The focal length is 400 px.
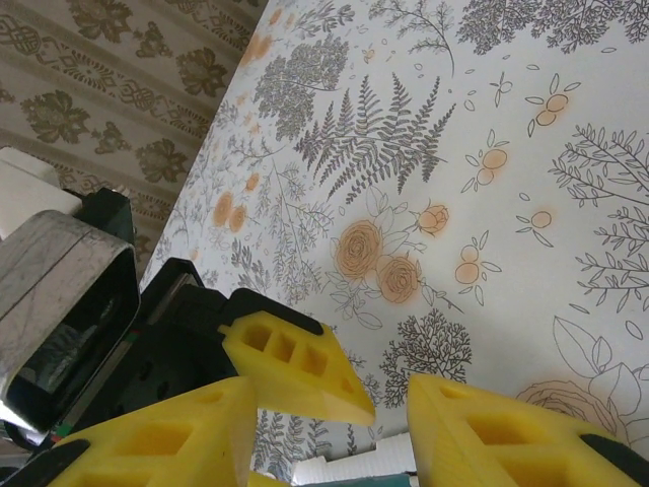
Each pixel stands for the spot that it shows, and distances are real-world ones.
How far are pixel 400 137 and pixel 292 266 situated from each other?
12.4 centimetres

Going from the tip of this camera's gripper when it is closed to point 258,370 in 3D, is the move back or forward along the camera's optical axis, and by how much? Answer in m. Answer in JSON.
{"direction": "forward", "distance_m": 0.053}

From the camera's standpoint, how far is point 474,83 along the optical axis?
0.228m

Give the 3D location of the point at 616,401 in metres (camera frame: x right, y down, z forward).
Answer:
(0.105, 0.057, 0.142)

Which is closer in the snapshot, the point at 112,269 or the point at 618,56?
the point at 112,269

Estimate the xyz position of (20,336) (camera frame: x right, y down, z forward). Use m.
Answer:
(-0.061, 0.018, 0.077)

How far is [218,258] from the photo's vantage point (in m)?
0.404

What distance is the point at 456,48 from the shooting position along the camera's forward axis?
0.805ft

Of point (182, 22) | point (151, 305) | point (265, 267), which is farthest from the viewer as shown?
point (182, 22)

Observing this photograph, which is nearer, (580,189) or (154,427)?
(154,427)

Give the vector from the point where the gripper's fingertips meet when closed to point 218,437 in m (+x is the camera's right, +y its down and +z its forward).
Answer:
(-0.019, -0.003, -0.028)

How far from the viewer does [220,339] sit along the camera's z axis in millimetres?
146

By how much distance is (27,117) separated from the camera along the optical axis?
0.483m

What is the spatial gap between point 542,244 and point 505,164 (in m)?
0.047

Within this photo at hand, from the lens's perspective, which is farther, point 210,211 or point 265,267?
point 210,211

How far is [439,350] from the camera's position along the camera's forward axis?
0.198 meters

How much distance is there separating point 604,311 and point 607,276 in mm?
14

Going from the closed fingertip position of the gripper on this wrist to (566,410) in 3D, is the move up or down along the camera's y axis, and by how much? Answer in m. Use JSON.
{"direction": "down", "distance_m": 0.029}

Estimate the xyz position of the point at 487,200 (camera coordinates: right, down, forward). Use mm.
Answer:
(82, -22, 202)

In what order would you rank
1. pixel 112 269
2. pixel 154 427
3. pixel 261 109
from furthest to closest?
pixel 261 109, pixel 112 269, pixel 154 427

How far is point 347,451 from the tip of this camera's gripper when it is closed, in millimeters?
153

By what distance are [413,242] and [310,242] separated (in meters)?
0.094

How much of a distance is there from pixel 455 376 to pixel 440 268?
0.055 m

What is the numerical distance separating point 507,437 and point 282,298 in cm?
24.3

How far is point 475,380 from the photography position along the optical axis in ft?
0.595

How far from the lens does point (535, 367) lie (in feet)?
0.539

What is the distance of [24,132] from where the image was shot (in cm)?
48.7
